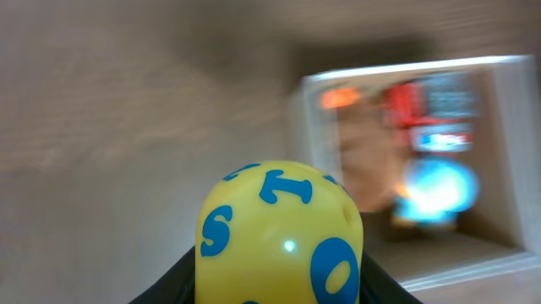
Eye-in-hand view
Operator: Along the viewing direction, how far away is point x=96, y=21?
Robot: 30.4 centimeters.
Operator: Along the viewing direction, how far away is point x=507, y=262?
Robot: 25.7 centimeters.
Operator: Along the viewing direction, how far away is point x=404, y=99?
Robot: 26.5 centimeters.
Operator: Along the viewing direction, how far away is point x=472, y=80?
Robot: 26.5 centimeters.
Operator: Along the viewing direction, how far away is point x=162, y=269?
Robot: 30.4 centimeters.
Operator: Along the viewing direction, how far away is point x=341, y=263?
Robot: 6.7 centimeters.
